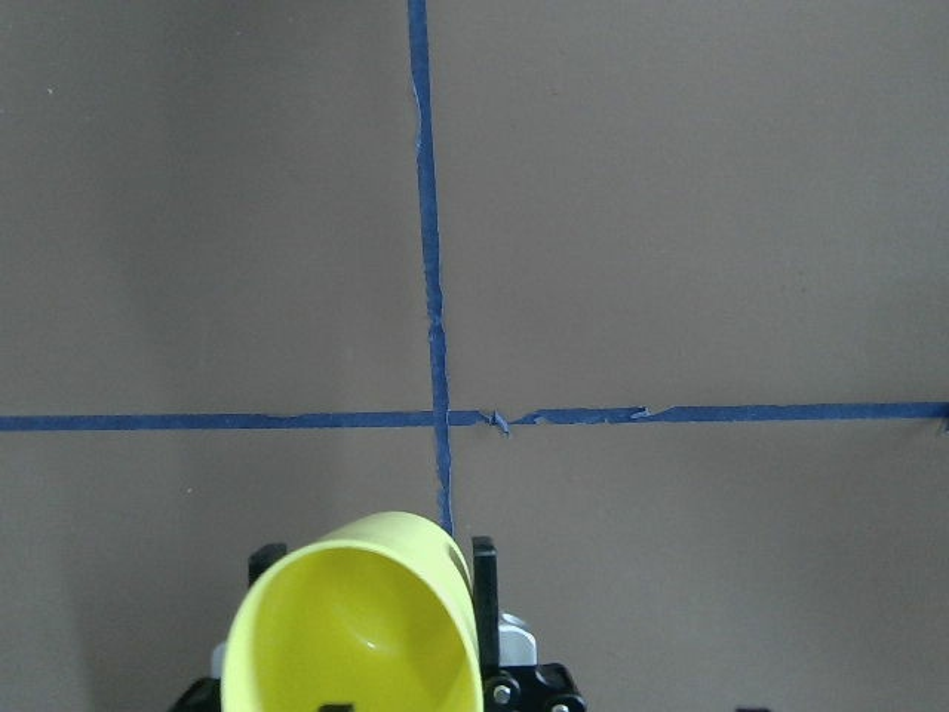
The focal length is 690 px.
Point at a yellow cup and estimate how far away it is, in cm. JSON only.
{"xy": [361, 619], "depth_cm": 21.3}
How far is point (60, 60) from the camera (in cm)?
38.9
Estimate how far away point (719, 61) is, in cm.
37.2
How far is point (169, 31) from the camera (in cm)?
38.3
